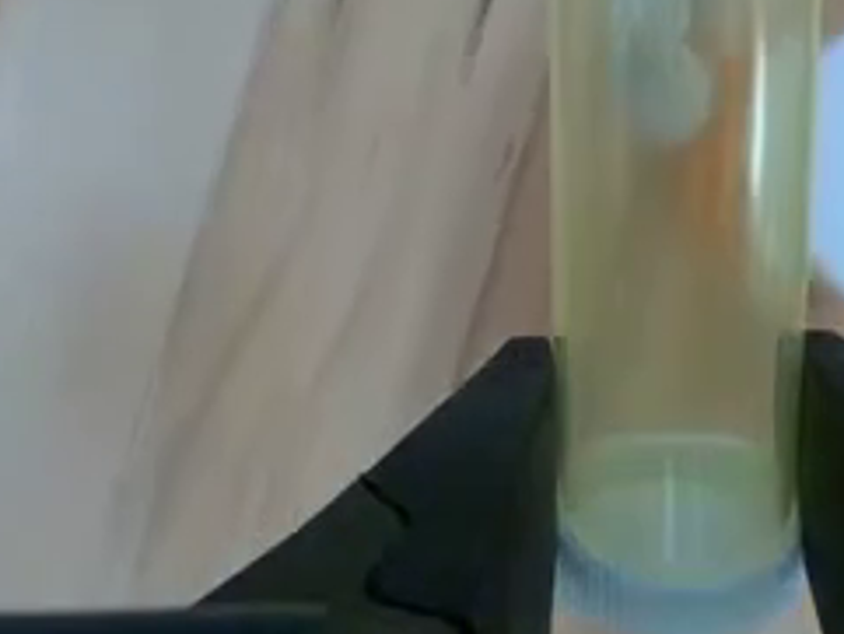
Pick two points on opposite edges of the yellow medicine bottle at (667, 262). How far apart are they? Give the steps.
Physical span: about 2.2 cm
Opposite edges: (550, 259), (809, 267)
Span in the image = sqrt((809 - 550)^2 + (267 - 259)^2) = 259 px
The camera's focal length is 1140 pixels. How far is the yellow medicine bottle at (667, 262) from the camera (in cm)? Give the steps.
Distance = focal length * physical span / span in the image = 1140 * 2.2 / 259 = 9.7 cm
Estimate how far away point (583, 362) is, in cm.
9.8
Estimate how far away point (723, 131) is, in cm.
9.2
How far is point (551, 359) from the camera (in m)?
0.10
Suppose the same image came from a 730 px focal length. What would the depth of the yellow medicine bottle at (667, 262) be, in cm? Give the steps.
Distance = focal length * physical span / span in the image = 730 * 2.2 / 259 = 6.2 cm
